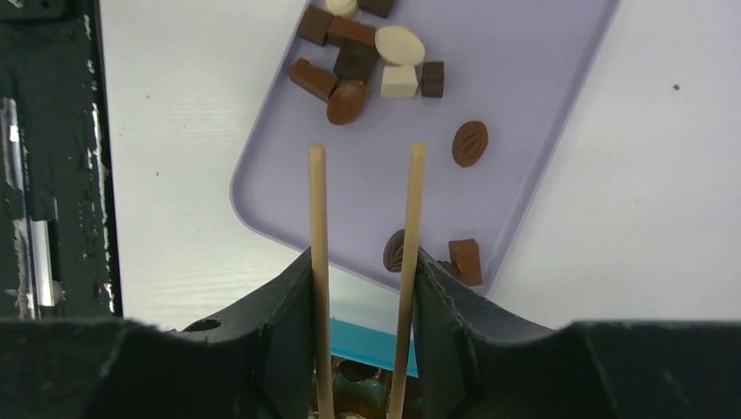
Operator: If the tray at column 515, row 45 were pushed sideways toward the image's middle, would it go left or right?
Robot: Left.
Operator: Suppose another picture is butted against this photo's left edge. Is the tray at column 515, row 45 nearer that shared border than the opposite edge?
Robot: No.
